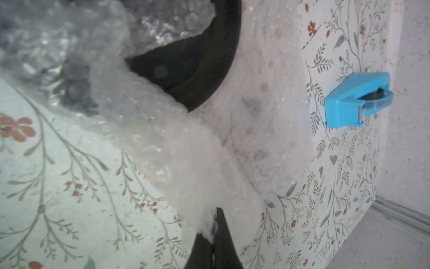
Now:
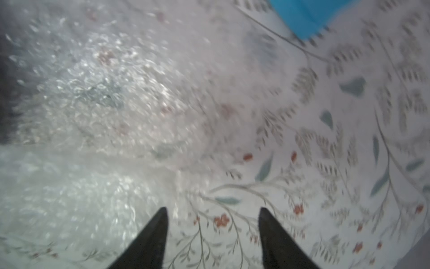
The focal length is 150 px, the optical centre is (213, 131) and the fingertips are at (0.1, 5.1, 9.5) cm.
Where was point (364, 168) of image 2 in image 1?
[323, 207]
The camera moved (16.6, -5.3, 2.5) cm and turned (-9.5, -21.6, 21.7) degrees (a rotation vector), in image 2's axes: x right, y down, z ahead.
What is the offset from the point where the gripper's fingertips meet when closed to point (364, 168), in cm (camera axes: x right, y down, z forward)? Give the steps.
Match in image 1: (323, 207)
Lens distortion: small
With the camera's turn undone = (323, 207) rotated by (9.5, 21.6, -21.7) degrees = (469, 130)
Parallax in x = 469 - 364 = 105 px
Pixels from centre = 469 - 213 = 256 px
Depth = (focal length × move right - pixels from centre × move ahead) / parallax = (150 × 16.6 - 256 × 2.5) / 105 = (2490 - 640) / 105 = 1850 / 105 = 17.6 cm
Right of the camera ≈ 17.8 cm
Down from the camera ≈ 4.1 cm
From the fingertips = (right, down, depth) - fingertips = (17.8, 4.1, 17.6) - (0.1, 5.1, 9.5) = (17.7, -1.0, 8.1) cm
If I closed now, would that point be between the fingertips? no
